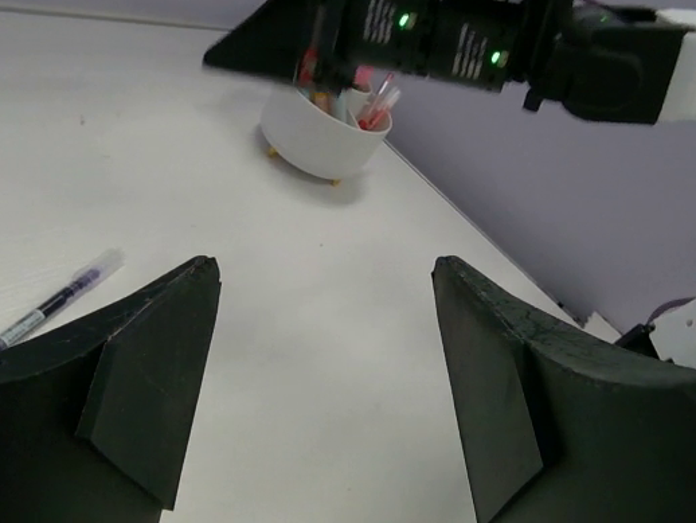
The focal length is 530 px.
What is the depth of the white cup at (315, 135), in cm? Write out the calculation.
Physical size ≈ 14.2 cm
Edge pixels: (261, 120), (373, 152)
Size in the image = √((373 − 261)² + (152 − 120)²) = 116 px
Depth = focal length × physical size / size in the image = 530 × 14.2 / 116 = 64.9 cm
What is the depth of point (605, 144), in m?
0.722
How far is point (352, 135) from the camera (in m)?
0.606
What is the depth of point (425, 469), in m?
0.414
